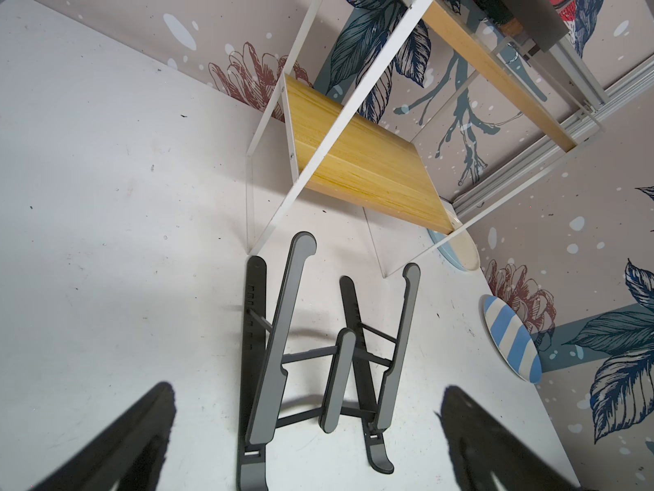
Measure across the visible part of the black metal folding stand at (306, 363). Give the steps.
Physical size ~ 20.5 cm
Opposite edges: (241, 359), (401, 369)
Size in the image = sqrt((401 - 241)**2 + (369 - 359)**2) = 160 px
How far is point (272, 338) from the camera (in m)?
0.275
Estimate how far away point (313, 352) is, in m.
0.309
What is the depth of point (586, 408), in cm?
62.2
